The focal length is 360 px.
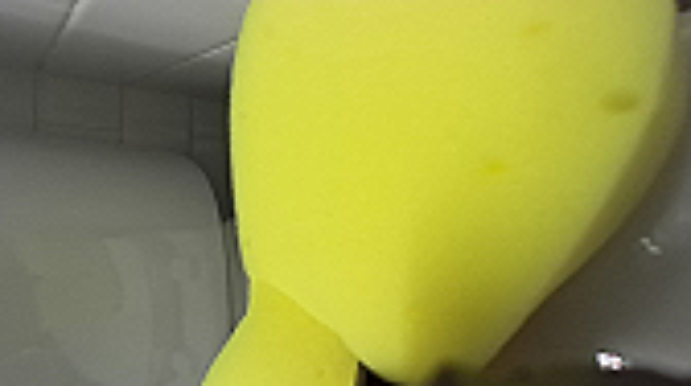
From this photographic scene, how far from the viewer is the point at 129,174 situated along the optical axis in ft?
1.06

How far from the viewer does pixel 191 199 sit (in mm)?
353

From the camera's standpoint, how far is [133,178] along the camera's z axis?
1.064 ft

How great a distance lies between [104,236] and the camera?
30.6 cm

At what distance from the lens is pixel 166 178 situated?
1.128 ft

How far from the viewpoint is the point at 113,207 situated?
1.019 feet

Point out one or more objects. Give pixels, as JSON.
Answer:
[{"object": "sponge", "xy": [433, 174]}]

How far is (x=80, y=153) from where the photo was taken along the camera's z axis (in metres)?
0.31
